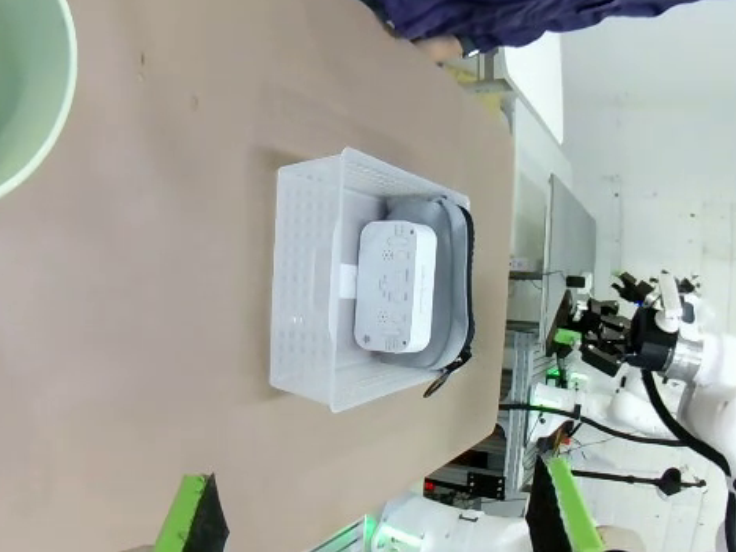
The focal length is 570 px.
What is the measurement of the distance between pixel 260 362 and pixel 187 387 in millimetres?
86

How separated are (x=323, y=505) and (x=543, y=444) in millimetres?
1883

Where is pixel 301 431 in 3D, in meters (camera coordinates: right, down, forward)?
(-0.065, 0.152, 0.537)

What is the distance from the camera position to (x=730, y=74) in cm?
283.6

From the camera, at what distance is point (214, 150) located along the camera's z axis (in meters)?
0.426

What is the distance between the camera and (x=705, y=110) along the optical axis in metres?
2.954

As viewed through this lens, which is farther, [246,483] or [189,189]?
[246,483]

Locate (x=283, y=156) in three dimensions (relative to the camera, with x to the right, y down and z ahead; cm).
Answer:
(-7.5, -10.8, 50.0)

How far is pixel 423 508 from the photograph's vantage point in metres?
0.987

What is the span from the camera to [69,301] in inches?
12.58

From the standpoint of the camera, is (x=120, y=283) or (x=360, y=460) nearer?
(x=120, y=283)

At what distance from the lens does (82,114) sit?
0.321 metres

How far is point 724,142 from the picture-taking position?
292.1 centimetres

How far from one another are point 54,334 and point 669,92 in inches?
142.64

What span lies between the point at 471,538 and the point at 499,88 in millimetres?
1005

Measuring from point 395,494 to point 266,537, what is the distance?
279mm

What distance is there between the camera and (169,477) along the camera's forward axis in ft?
1.275

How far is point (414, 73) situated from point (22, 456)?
638 mm

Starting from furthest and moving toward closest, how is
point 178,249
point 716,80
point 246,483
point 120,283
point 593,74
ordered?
1. point 593,74
2. point 716,80
3. point 246,483
4. point 178,249
5. point 120,283

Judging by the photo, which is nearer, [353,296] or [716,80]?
[353,296]

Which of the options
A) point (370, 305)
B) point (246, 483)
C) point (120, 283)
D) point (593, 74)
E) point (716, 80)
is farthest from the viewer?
point (593, 74)

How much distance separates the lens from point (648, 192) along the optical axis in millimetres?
3200

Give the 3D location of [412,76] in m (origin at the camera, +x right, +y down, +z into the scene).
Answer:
(0.061, -0.266, 0.725)
